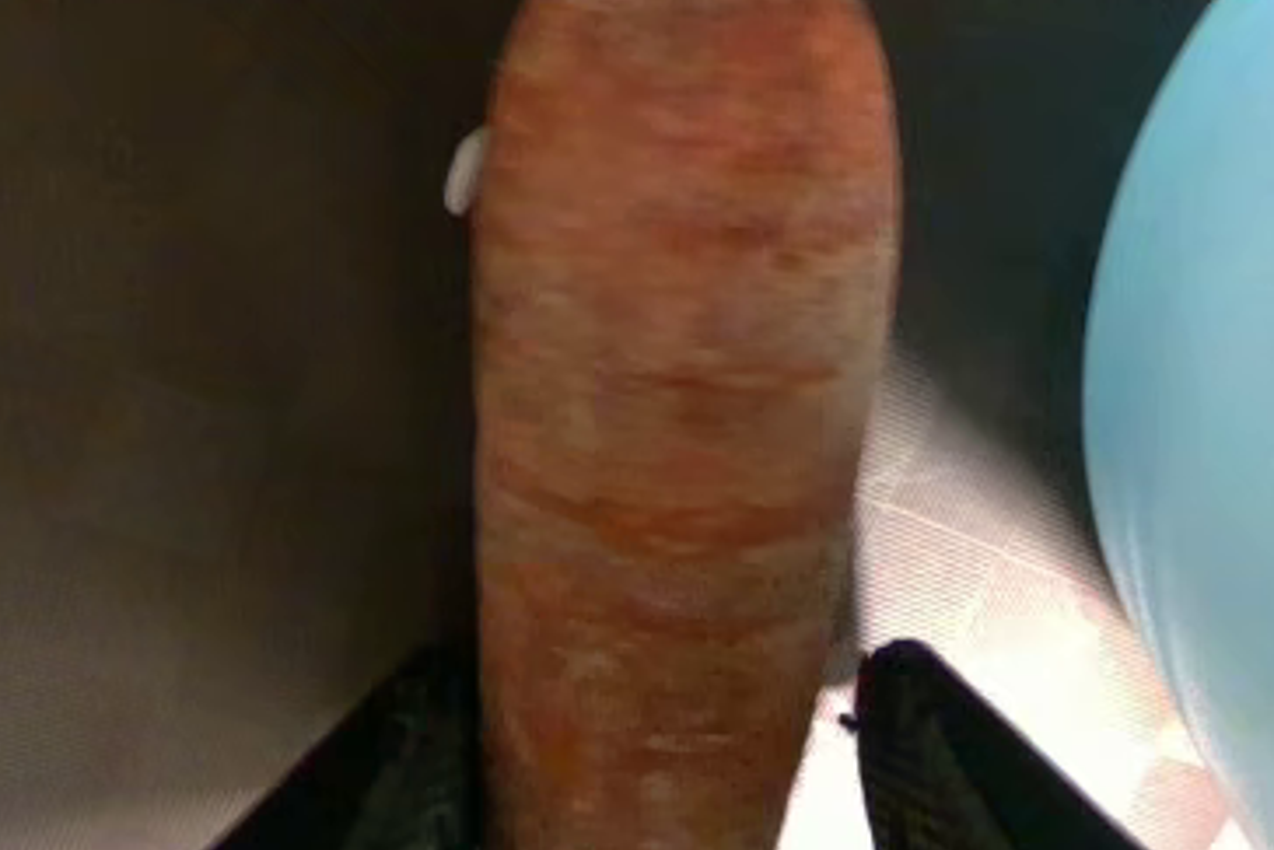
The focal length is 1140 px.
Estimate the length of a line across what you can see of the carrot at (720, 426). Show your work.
True size ≈ 2.4 cm
Edges: (481, 426), (862, 426)
Size in pixels = 862 - 481 = 381 px
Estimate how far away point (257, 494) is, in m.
0.088
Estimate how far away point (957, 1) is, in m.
0.089
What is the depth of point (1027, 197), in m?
0.093
